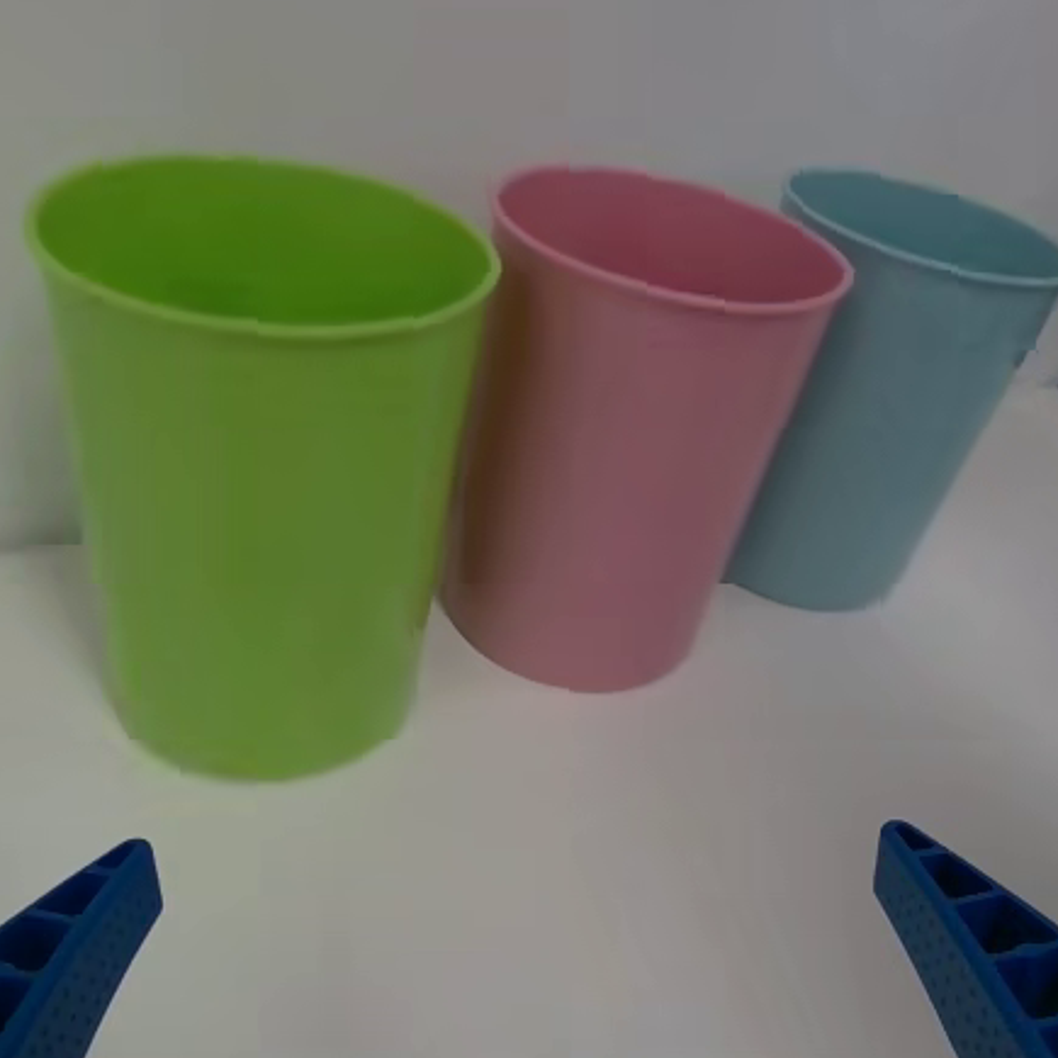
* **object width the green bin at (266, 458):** 14.4 centimetres
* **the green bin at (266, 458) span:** 26.2 centimetres
